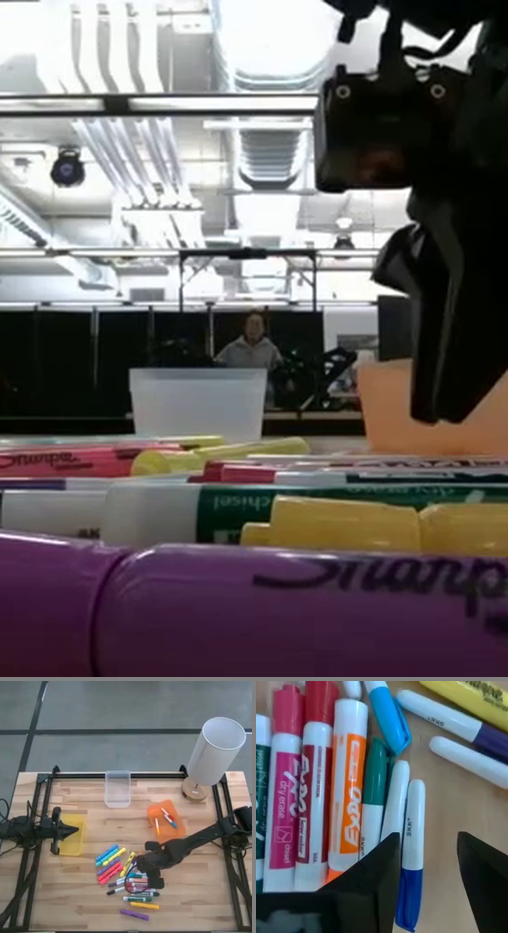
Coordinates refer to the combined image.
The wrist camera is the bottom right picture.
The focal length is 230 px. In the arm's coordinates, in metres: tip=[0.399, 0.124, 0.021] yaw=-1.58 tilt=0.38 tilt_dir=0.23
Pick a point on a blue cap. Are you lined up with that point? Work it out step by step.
Blue cap: at (411, 892)
Where the gripper would land: (434, 838)
Error right in the picture: about -0.013 m
Error up in the picture: about -0.029 m
Picture right, in the arm's axes = (cos(yaw), sin(yaw)) = (cos(-1.58), sin(-1.58)) = (-0.009, -1.000)
Picture up, in the arm's axes = (-sin(yaw), cos(yaw)) = (1.000, -0.009)
Move = error right * picture right + error up * picture up = -0.013 * (-0.009, -1.000) + (-0.029) * (1.000, -0.009) = (-0.029, 0.013) m
New position = tip + move = (0.399, 0.124) + (-0.029, 0.013) = (0.370, 0.137) m
Length of the move = sqrt((-0.029)^2 + 0.013^2) = 0.032 m
Lined up (within 0.02 m)? 0.032 >= 0.02, so no
